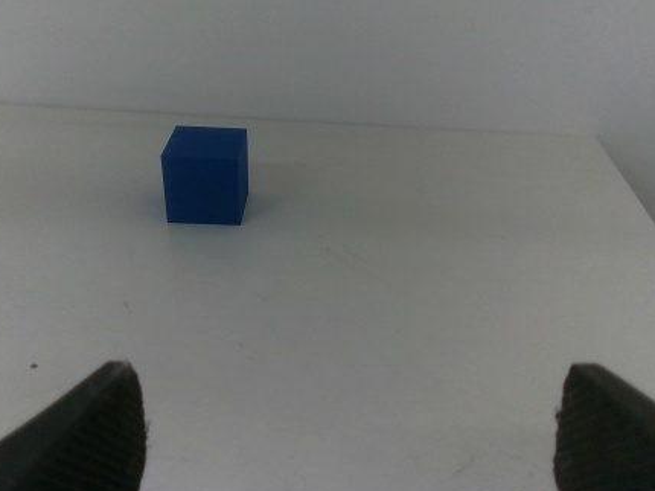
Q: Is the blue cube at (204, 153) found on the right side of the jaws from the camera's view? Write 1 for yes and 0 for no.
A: 0
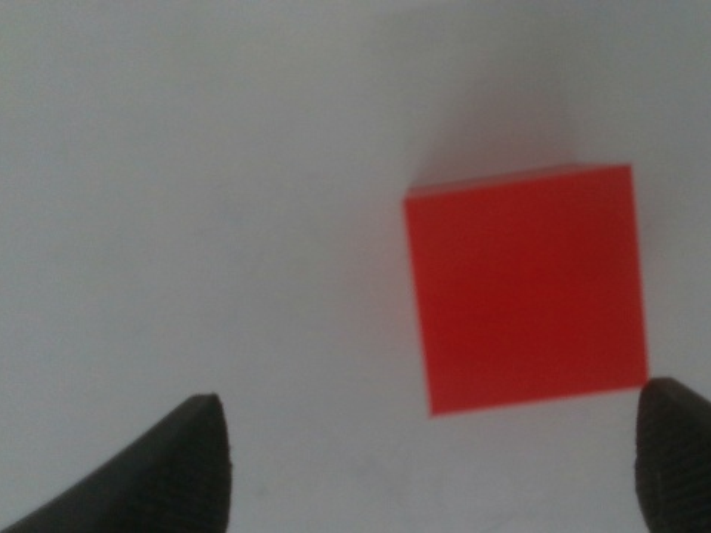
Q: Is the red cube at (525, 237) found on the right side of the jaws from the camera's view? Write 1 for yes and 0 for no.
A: 1
